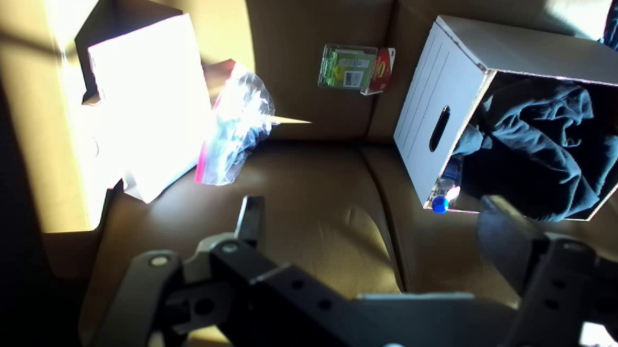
Q: closer one? the white panel at pixel (153, 102) / point (268, 88)
1. point (268, 88)
2. the white panel at pixel (153, 102)
A: 2
Q: Give me the depth of the box at pixel (446, 82).
1. 59.1 in
2. 32.3 in
3. 17.6 in
4. 9.6 in
A: 2
Q: Can you estimate how far the white panel at pixel (153, 102) is from the bottle at pixel (447, 183)?
1. 25.1 in
2. 12.7 in
3. 6.5 in
4. 49.4 in
A: 1
Q: How far does the camera sit from the bottle at pixel (447, 183)?
1. 34.8 in
2. 53.6 in
3. 82.5 in
A: 1
Q: Between point (303, 105) and point (194, 93), what's the distance?
1. 27.8 in
2. 17.1 in
3. 10.5 in
A: 3
Q: Please identify which of point (498, 114) and the green-and-red pkg at pixel (348, 68) is nearest the camera.
1. the green-and-red pkg at pixel (348, 68)
2. point (498, 114)
A: 2
